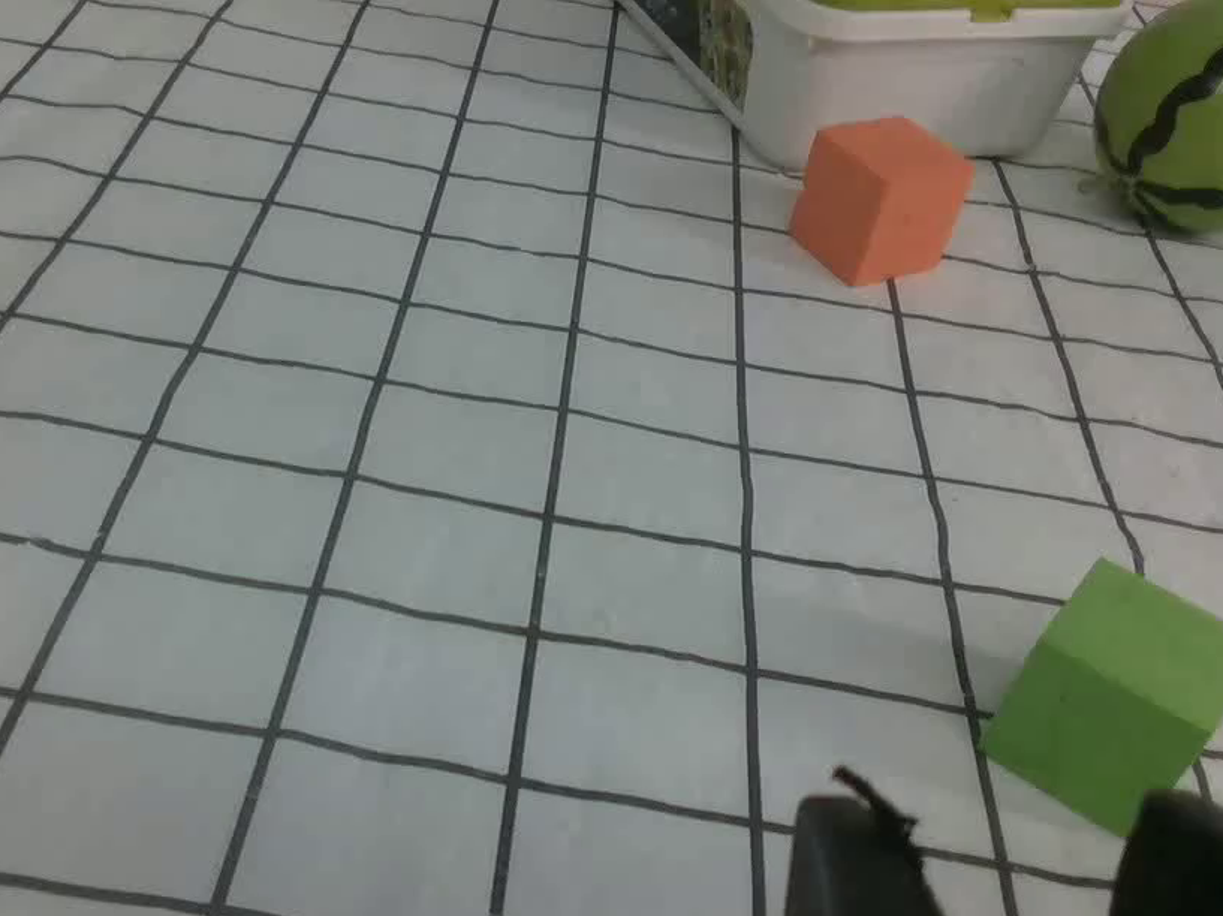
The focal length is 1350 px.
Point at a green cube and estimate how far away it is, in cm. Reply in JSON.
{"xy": [1121, 696], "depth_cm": 26.0}
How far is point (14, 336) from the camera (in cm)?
34.9
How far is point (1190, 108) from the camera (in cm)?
43.1
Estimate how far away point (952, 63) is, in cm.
44.6
